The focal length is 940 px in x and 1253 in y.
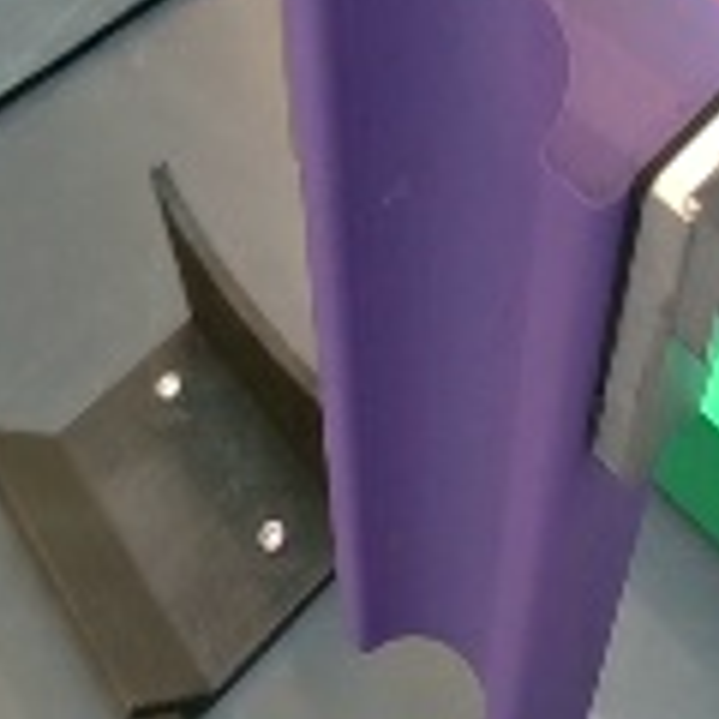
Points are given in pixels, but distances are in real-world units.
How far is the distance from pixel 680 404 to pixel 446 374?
74 millimetres

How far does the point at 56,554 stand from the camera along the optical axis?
13.72 inches

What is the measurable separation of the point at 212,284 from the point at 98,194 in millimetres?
136

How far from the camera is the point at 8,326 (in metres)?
0.45

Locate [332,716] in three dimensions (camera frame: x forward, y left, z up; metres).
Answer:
(0.344, 0.010, -0.099)

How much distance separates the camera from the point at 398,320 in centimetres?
19.0

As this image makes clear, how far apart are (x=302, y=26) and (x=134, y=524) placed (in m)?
0.27

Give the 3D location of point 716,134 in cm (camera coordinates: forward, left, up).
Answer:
(11.3, -4.4, 2.1)

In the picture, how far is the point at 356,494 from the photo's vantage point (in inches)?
8.46

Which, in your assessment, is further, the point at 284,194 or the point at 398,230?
the point at 284,194

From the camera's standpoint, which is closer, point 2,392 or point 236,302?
point 236,302

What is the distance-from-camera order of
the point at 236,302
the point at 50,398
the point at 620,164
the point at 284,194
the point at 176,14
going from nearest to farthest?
the point at 620,164 → the point at 236,302 → the point at 50,398 → the point at 284,194 → the point at 176,14

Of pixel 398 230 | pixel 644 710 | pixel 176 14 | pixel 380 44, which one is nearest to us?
pixel 380 44

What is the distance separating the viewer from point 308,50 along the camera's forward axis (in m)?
0.15

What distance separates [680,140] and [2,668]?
325 mm

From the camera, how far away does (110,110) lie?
513mm

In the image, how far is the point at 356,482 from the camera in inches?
8.36

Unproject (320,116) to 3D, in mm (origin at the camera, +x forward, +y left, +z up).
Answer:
(156, 6, 29)

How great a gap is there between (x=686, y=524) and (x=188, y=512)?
0.659ft

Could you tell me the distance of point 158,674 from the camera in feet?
1.10

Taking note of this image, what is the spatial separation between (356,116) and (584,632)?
0.318ft

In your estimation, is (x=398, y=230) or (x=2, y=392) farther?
(x=2, y=392)

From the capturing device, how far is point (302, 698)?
34.9cm
